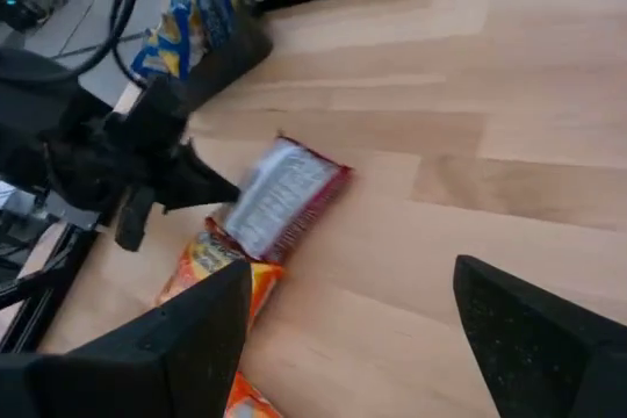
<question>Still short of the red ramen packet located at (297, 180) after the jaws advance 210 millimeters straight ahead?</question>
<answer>Yes.</answer>
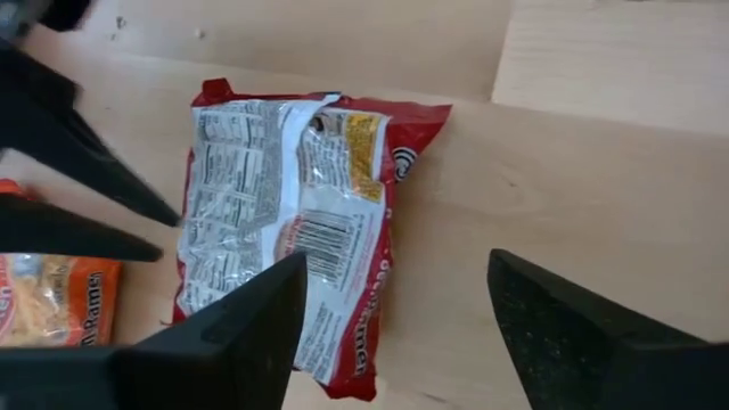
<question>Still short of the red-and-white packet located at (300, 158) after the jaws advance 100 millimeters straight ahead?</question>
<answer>No.</answer>
